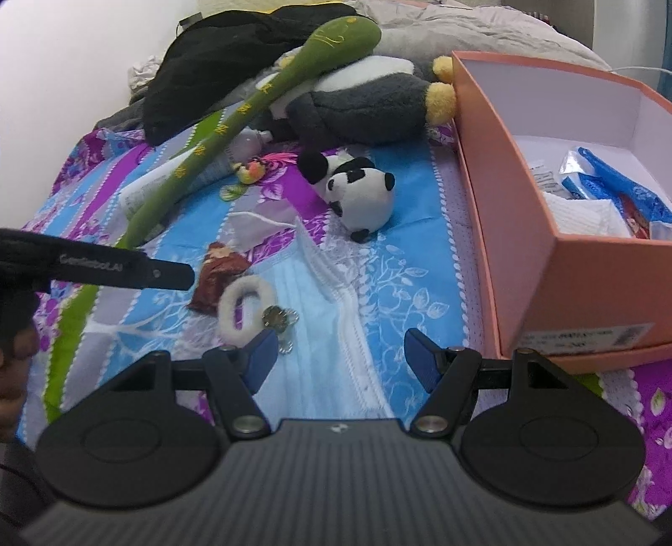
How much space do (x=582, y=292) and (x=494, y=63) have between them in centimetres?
33.1

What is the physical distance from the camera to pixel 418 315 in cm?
19.8

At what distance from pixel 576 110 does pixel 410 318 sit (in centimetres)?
37.7

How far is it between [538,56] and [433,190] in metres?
0.543

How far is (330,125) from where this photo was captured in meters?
0.349

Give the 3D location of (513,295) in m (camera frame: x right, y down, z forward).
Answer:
(0.082, 0.017, 0.134)

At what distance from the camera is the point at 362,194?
0.244 meters

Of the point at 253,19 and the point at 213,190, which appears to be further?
the point at 253,19

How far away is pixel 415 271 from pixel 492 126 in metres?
0.115

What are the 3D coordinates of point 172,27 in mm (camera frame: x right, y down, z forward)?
(-1107, -1521, 1386)

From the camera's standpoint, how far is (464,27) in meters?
0.677

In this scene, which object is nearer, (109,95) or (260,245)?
(260,245)

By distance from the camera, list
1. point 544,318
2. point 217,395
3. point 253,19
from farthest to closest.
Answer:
point 253,19
point 544,318
point 217,395

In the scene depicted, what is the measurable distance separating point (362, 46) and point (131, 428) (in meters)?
0.416

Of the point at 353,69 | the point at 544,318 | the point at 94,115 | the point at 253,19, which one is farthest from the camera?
the point at 94,115

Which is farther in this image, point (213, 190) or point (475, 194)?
point (213, 190)

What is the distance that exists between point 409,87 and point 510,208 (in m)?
0.216

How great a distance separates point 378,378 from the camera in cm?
16.8

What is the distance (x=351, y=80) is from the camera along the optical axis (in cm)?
31.8

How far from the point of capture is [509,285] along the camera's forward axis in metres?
0.140

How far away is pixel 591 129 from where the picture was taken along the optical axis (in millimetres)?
306

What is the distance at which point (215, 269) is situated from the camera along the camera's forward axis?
0.246m

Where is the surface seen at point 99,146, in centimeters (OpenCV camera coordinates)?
(-65.3, -30.5, 61.0)
